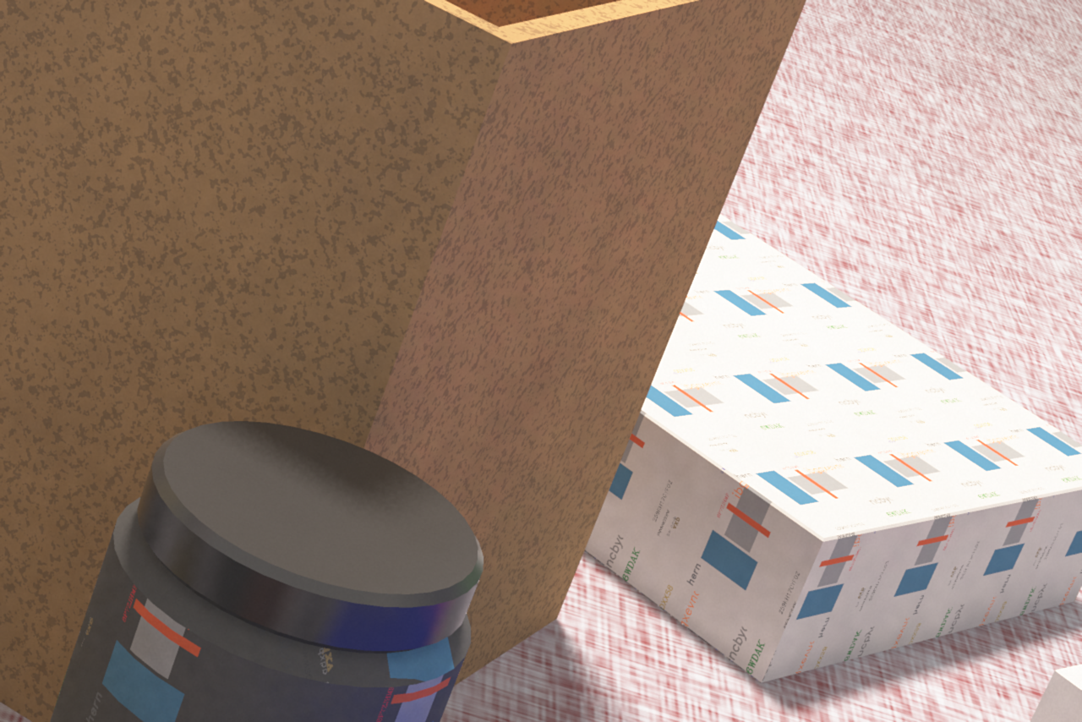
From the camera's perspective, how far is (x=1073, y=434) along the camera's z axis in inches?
48.24

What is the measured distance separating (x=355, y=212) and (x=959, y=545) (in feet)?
1.17

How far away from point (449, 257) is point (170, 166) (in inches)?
2.88

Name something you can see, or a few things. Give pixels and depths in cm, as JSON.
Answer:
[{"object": "jar", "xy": [275, 588], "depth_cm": 59.5}]

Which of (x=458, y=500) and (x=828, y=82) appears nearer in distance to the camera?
(x=458, y=500)

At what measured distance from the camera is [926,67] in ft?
5.70

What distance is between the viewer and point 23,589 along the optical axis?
0.73 metres

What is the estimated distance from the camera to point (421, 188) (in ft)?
2.17

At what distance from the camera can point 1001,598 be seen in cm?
100.6

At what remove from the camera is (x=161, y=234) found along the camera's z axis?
0.69 m

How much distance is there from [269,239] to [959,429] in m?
0.40

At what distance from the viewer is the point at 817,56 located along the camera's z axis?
1668 millimetres

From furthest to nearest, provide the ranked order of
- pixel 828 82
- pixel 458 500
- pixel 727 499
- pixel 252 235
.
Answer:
1. pixel 828 82
2. pixel 727 499
3. pixel 458 500
4. pixel 252 235

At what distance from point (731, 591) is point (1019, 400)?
36.5 centimetres

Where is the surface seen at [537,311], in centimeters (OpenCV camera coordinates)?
(-0.1, -1.3, 74.4)

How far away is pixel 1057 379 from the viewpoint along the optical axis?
4.217 ft

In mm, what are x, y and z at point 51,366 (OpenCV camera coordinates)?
(-122, 1, 715)

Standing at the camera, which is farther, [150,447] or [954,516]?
[954,516]
